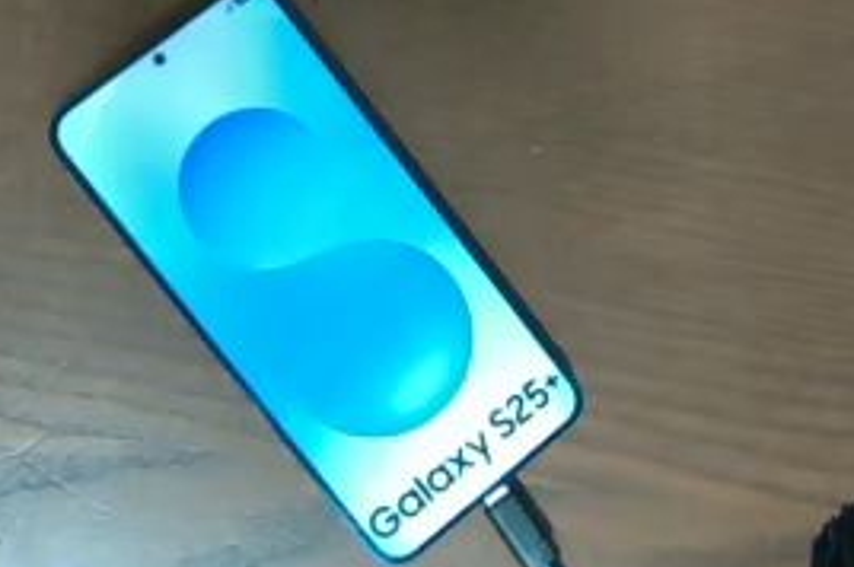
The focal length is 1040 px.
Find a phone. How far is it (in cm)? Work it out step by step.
Position in the image: (237, 157)
Endpoints: (148, 44), (494, 486)
Size in the image = sqrt((494 - 148)^2 + (486 - 44)^2) = 561 px
Physical size ≈ 15.6 cm
Distance = focal length * physical size / size in the image = 1040 * 15.6 / 561 = 28.9 cm
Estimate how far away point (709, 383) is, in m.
0.31
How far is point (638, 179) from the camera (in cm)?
31.2
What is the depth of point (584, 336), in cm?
30.7
